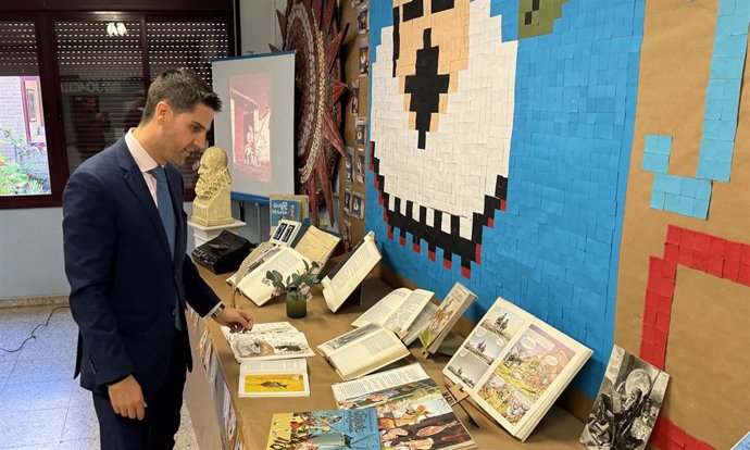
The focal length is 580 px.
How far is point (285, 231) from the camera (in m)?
2.826
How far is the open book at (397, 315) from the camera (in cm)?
205.3
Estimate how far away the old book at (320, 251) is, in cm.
259.6
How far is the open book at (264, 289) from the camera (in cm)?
252.5
